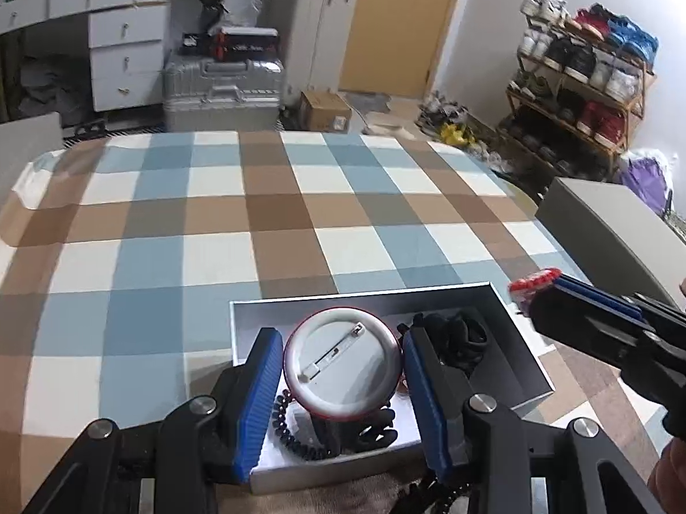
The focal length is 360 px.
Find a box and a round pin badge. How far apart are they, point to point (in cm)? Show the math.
Box: pixel (278, 472), depth ≈ 13.0 cm
Round pin badge: pixel (343, 360), depth ≈ 12.0 cm
Gap across the image ≈ 6.3 cm
Depth gap = 13.0 - 12.0 = 1.0 cm
Total distance = √(gap across the image² + depth gap²) = √(6.3² + 1.0²) = 6.4 cm
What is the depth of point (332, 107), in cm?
139.4
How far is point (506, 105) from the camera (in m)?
1.812
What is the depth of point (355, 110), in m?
1.905
